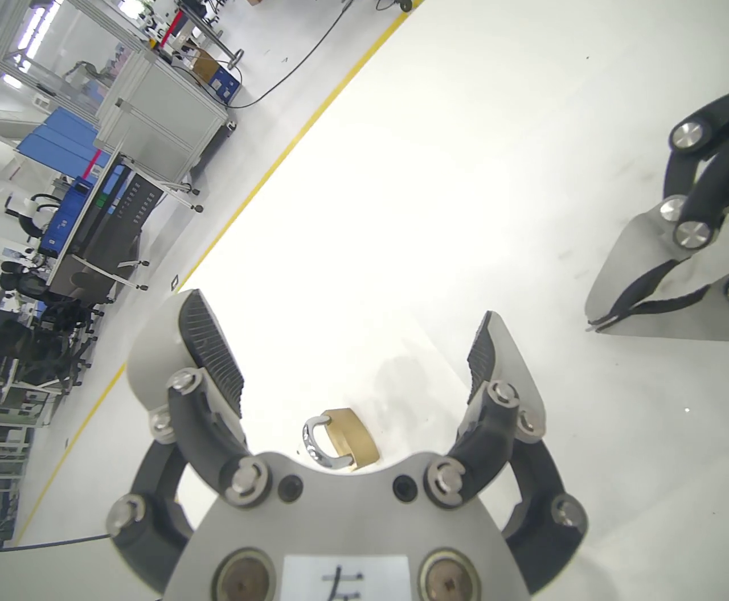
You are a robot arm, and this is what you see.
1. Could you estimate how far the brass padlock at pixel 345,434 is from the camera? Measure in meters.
0.194 m.
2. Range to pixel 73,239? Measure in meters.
2.140 m.
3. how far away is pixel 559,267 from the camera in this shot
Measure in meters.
0.169 m.
